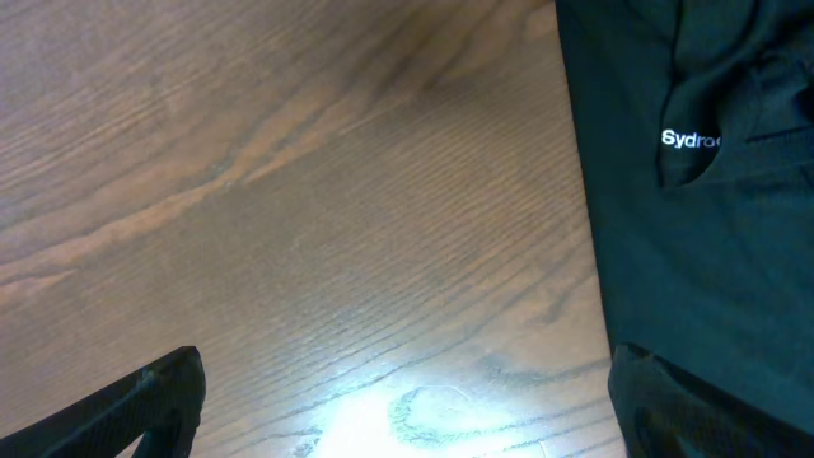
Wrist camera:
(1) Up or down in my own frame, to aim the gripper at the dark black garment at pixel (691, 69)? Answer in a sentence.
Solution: To aim directly at the dark black garment at pixel (691, 69), the end effector must shift, in its own frame, up.
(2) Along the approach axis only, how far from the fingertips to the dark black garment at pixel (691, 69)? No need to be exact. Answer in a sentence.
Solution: Counting only the direction the gripper points, the dark black garment at pixel (691, 69) is ahead of the jaw tips by 21 centimetres.
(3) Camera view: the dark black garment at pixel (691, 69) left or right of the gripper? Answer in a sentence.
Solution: With the gripper as reference, the dark black garment at pixel (691, 69) sits to the right.
